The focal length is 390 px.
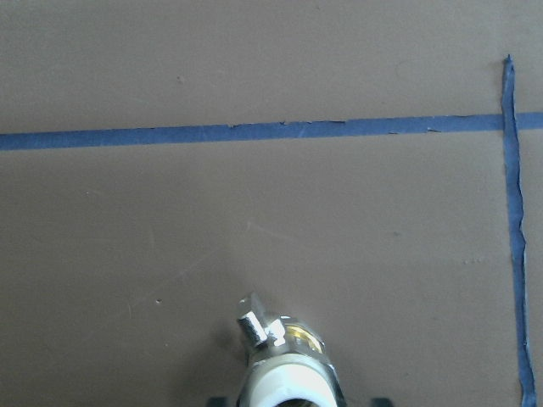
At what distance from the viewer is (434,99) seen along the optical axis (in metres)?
0.234

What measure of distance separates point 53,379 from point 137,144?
0.144 meters

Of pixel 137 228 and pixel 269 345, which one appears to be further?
pixel 137 228

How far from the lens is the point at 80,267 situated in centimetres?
22.9

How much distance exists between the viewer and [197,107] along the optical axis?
233mm

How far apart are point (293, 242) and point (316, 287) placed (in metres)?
0.030

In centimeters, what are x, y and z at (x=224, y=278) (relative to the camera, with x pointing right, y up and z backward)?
(-2.8, -4.2, -22.9)

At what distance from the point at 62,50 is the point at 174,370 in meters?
0.199

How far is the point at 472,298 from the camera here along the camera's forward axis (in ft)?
0.752

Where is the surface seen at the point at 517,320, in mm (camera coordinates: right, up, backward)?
(143, -67, -229)

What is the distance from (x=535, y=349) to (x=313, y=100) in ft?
0.639

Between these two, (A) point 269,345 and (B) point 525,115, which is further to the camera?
(B) point 525,115

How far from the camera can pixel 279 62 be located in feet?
0.768

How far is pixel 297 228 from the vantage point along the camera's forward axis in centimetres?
23.0

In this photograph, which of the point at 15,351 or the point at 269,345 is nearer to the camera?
the point at 269,345

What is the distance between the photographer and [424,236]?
231 millimetres

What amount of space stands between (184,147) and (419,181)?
13.9 cm

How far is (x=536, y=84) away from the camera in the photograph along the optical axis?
0.234 meters

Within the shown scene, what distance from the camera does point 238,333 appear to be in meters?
0.228

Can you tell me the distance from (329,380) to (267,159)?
0.410 feet

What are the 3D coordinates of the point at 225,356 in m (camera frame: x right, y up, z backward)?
(-0.027, -0.087, -0.227)
